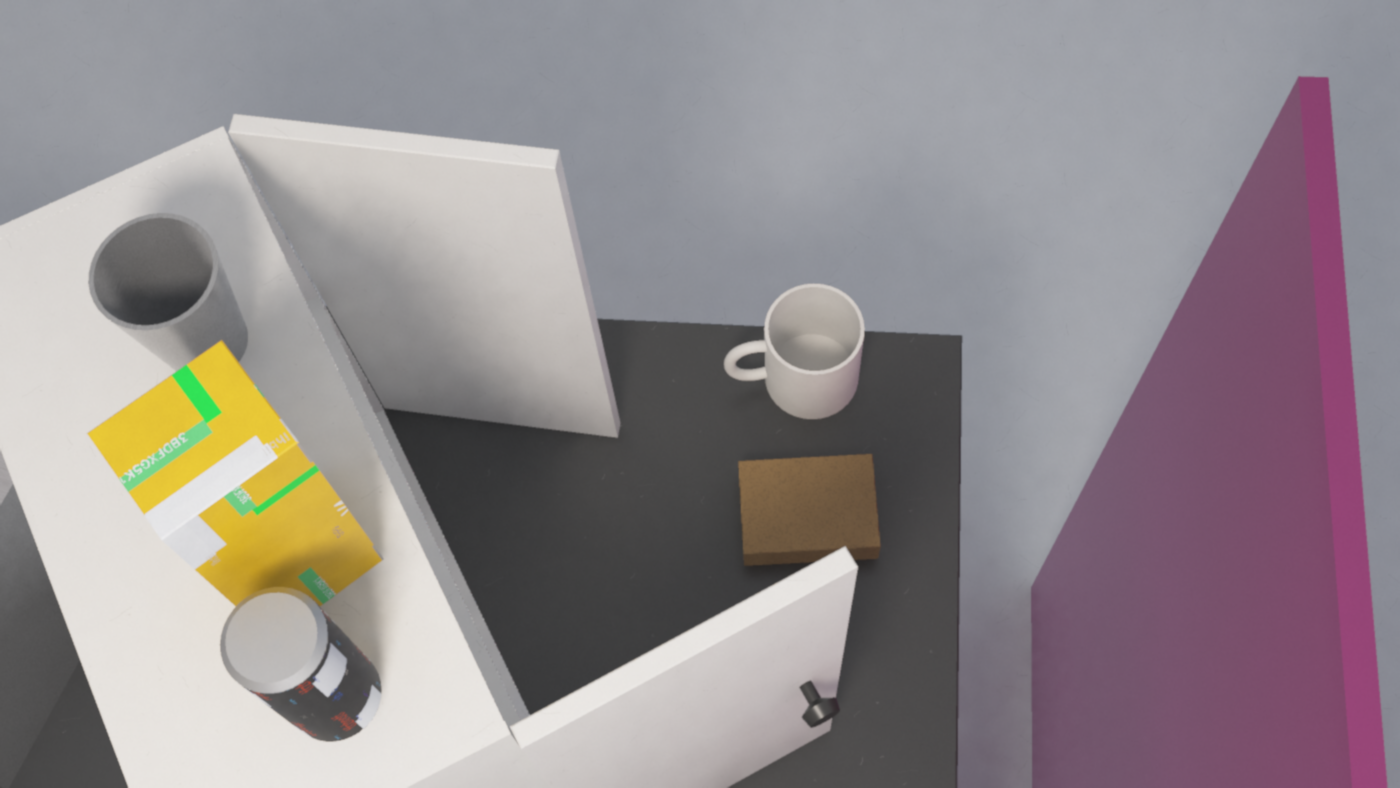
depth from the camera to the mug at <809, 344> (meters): 1.55
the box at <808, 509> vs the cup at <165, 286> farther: box
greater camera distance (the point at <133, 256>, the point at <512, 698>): point at <512, 698>
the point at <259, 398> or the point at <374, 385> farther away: point at <374, 385>
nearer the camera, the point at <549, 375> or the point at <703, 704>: point at <703, 704>
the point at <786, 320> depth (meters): 1.50
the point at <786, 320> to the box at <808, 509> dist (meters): 0.17
